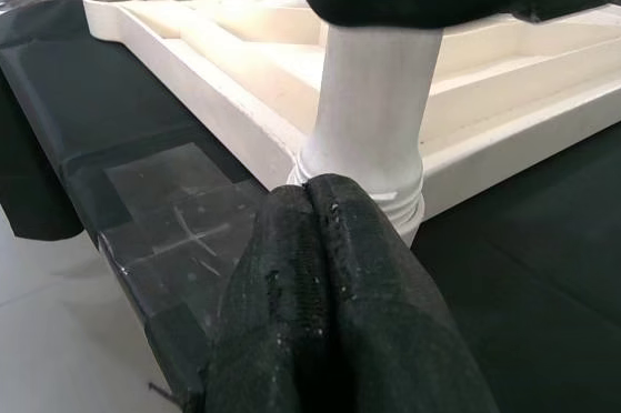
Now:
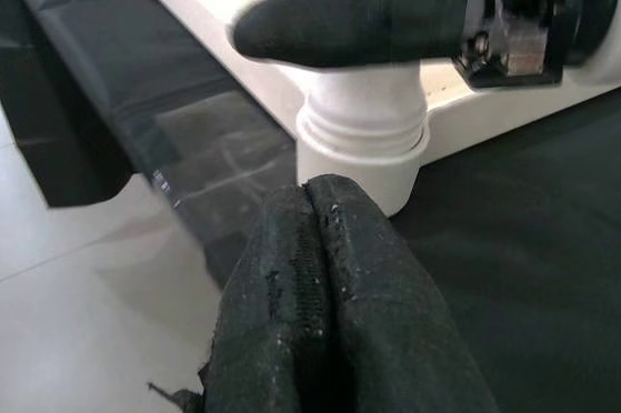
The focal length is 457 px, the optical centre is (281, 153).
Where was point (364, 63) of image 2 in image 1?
moved
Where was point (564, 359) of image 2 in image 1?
out of view
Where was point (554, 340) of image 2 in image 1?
out of view
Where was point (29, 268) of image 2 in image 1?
out of view
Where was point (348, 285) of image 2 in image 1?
on the gripper
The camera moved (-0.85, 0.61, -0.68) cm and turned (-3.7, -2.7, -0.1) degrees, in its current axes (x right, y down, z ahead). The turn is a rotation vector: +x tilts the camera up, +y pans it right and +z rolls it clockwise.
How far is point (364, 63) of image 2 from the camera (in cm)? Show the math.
Match in image 1: it moved, so can't triangulate
Estimated depth: about 13.6 cm
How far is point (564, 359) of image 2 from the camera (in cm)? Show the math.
Match in image 1: out of view, so can't triangulate
Estimated depth: about 14.4 cm
